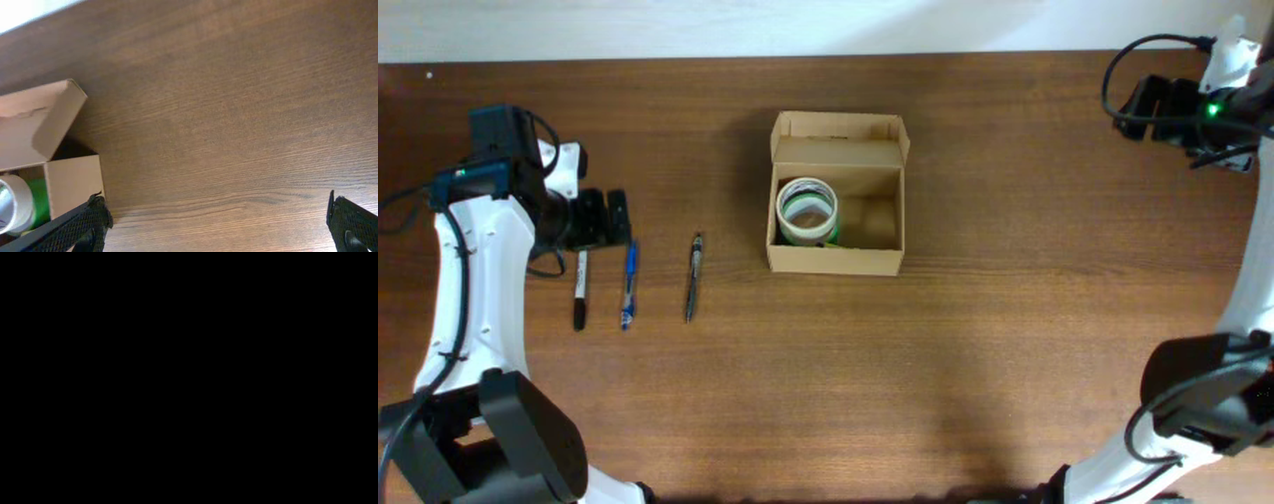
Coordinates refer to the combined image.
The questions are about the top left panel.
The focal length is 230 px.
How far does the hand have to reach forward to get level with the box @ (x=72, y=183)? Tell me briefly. 0.197 m or so.
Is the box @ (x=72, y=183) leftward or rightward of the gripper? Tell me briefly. Left!
